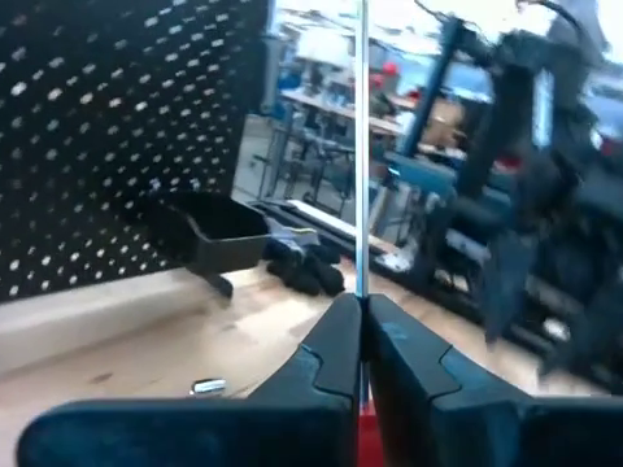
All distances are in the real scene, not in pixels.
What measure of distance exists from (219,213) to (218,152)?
0.246ft

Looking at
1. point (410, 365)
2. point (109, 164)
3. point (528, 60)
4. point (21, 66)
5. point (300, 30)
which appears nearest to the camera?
point (410, 365)

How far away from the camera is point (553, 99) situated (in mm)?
468

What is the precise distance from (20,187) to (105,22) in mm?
157

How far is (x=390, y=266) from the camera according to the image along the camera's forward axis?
2.382 ft

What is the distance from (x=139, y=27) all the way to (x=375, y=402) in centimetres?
40.3

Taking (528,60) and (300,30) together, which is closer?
(528,60)

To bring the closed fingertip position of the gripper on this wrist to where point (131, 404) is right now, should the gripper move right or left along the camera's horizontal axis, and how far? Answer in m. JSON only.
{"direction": "left", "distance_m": 0.029}

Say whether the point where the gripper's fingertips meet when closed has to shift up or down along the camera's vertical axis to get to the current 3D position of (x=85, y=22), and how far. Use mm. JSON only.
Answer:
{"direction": "up", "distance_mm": 192}

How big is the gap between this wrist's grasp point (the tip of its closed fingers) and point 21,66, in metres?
0.354

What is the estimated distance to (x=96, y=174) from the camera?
0.405 meters

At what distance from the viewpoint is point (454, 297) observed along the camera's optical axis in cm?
67.8

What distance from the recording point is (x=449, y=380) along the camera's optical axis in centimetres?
6.2

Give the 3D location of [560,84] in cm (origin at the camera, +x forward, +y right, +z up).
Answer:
(46.9, 28.4, 17.0)

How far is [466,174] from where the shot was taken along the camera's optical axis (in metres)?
0.626

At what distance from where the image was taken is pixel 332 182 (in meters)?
3.592

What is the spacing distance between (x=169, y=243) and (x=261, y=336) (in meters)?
0.149

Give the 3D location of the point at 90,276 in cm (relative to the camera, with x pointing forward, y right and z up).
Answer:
(44.0, -22.9, -4.5)

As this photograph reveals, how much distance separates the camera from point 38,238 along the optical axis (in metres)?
0.387

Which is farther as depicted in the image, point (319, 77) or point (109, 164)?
point (319, 77)

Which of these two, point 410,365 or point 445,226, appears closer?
point 410,365

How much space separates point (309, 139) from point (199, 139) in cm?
289.3

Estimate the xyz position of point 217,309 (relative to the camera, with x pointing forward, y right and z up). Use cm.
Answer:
(50.6, -11.2, -9.1)

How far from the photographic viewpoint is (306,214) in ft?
2.968

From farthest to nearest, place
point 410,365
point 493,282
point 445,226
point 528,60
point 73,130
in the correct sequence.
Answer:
point 445,226 > point 528,60 > point 73,130 > point 493,282 > point 410,365

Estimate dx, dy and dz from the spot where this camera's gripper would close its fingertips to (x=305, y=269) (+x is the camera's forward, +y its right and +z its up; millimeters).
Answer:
(519, -22, -33)

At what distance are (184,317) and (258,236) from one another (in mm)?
134
